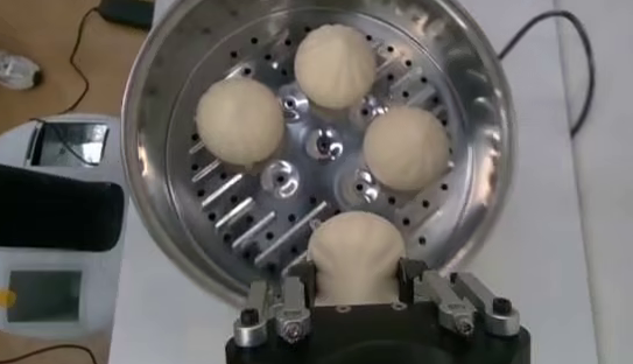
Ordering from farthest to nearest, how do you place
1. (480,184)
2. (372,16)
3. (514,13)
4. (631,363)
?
(514,13) > (631,363) > (372,16) > (480,184)

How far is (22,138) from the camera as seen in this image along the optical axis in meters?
1.036

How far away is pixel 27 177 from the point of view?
0.828 meters

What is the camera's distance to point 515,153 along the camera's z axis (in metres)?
0.278

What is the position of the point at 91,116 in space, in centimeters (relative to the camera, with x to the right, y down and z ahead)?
(-60.8, -17.8, 107.2)

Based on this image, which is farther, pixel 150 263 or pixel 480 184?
pixel 150 263

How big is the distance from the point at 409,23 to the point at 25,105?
1413 millimetres

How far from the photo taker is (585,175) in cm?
49.4

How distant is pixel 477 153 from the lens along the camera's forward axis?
30.9 centimetres

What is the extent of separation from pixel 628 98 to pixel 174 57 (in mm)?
576

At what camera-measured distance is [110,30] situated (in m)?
1.362

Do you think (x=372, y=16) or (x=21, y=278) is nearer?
(x=372, y=16)

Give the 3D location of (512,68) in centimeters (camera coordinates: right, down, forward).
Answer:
(27.5, -15.9, 52.1)

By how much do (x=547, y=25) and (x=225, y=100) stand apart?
0.486 metres

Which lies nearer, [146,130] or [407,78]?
[146,130]

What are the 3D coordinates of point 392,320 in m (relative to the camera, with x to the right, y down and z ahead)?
(0.031, 0.055, 0.152)

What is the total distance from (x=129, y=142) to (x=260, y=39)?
0.167m

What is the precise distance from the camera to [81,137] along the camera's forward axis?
3.488 ft

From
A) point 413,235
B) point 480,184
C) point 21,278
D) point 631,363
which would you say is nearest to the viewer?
point 480,184

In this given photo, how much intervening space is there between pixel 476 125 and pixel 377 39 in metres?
0.138

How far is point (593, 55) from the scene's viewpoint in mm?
512

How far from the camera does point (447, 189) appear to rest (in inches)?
13.37

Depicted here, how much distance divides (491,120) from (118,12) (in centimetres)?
141.1
